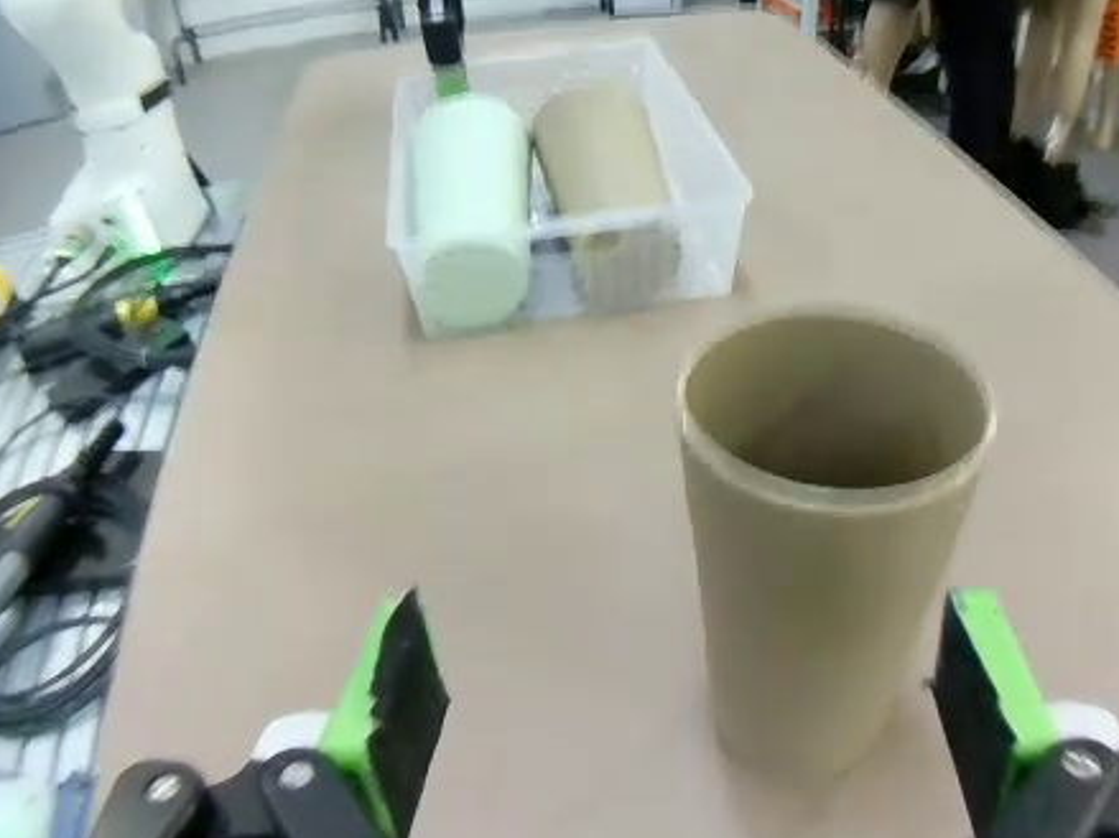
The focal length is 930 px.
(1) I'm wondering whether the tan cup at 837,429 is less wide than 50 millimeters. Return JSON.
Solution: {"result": false}
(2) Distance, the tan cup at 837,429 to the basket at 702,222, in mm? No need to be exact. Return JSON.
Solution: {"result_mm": 263}
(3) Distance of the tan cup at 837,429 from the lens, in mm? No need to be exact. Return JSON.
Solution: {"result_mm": 288}
